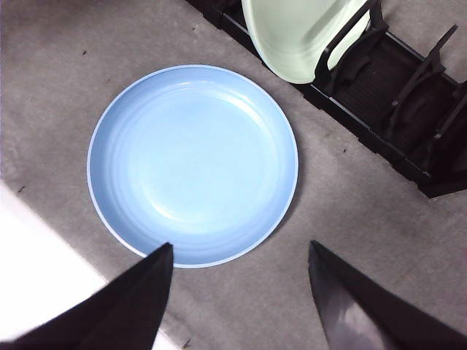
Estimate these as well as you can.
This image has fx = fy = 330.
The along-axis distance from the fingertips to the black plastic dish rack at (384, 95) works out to 25.9 centimeters.
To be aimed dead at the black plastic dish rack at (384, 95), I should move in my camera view up.
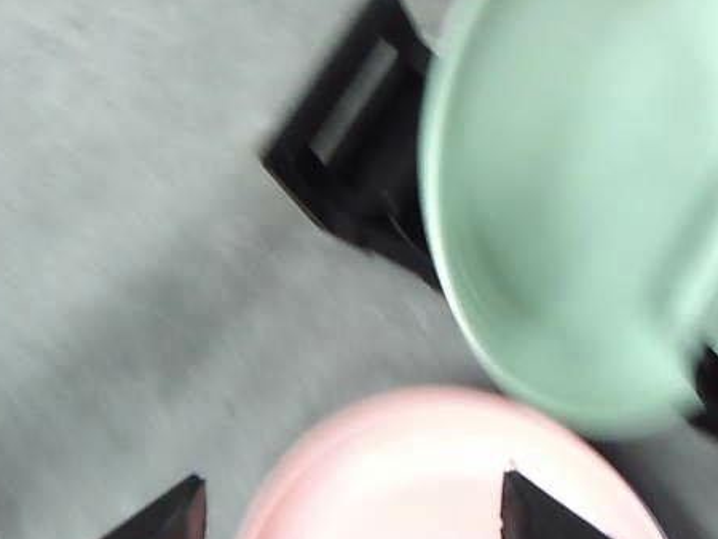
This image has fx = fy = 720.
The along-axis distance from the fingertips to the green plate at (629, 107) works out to 19.8 centimeters.
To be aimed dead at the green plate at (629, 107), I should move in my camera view up.
